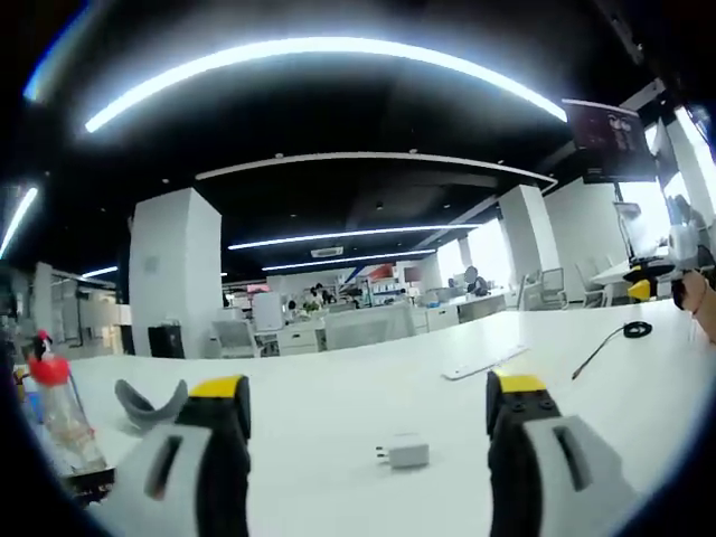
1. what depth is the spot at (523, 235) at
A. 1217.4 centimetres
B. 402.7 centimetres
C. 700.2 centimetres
B. 402.7 centimetres
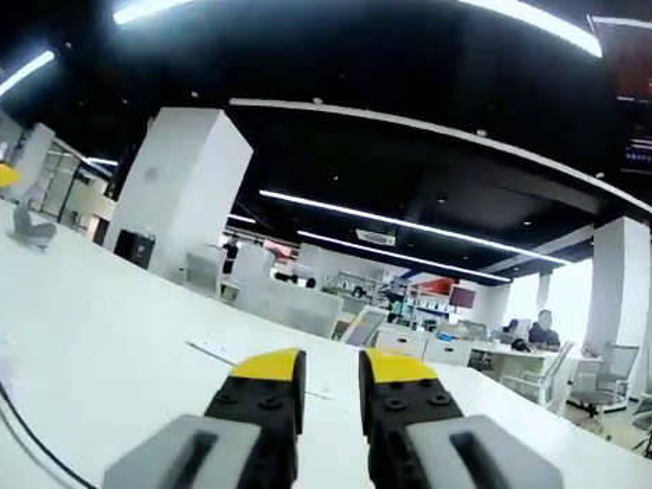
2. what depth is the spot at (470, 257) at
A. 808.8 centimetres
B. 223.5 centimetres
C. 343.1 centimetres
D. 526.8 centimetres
D. 526.8 centimetres
